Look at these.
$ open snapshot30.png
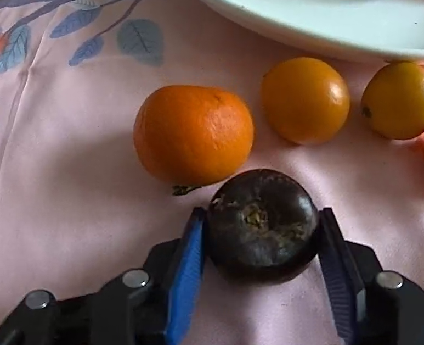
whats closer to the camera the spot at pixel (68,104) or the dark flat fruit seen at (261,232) the dark flat fruit seen at (261,232)
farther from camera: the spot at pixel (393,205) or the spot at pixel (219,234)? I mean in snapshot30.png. the spot at pixel (393,205)
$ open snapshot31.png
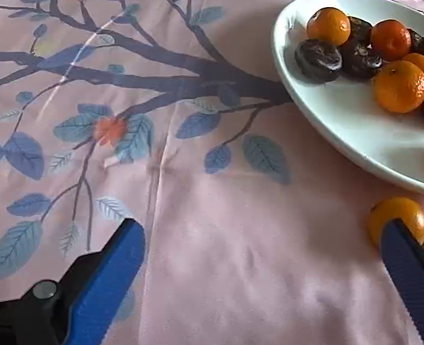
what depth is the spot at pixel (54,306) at 7.7 centimetres
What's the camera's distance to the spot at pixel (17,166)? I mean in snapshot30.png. 14.5 centimetres
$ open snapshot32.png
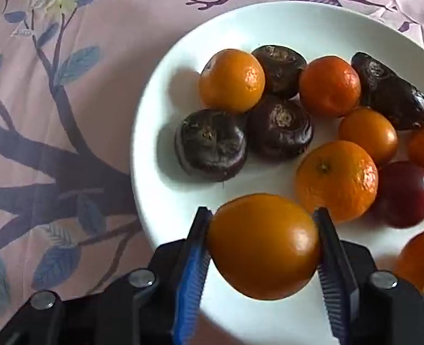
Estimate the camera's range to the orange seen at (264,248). 9.6 centimetres
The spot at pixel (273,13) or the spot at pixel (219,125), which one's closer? the spot at pixel (219,125)
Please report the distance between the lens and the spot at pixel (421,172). 16.0 centimetres
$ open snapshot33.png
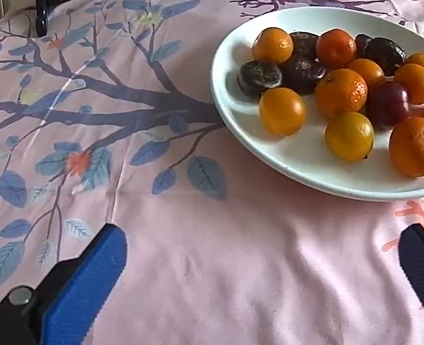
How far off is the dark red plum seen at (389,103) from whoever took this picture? 23.6 centimetres
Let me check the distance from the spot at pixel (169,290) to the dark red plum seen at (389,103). 21.3 centimetres
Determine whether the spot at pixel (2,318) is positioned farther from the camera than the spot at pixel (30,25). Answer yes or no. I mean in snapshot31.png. no
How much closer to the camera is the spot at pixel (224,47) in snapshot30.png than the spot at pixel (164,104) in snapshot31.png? 7.7 centimetres
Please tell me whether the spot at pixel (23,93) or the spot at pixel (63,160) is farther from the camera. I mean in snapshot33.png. the spot at pixel (23,93)
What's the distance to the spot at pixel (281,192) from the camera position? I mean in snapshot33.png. 23.8 centimetres
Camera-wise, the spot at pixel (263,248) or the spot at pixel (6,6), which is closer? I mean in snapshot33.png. the spot at pixel (263,248)
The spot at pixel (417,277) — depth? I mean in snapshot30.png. 11.6 centimetres
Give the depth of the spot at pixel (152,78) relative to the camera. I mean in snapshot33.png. 32.9 centimetres
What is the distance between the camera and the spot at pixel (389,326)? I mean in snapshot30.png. 6.4 centimetres
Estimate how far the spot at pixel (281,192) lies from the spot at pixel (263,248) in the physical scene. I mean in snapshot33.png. 4.5 centimetres
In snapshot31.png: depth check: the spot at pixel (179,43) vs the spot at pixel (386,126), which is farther the spot at pixel (179,43)
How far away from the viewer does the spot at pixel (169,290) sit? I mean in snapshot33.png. 20.3 centimetres
